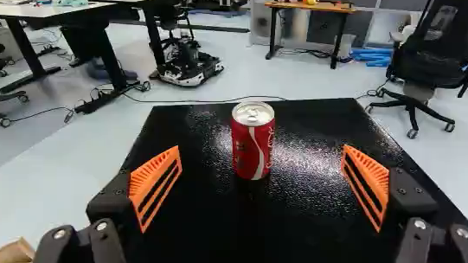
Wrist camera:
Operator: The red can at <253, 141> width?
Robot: ~2.0in
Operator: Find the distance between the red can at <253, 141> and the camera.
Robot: ~9.9in
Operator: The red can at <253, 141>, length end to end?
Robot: ~4.4in
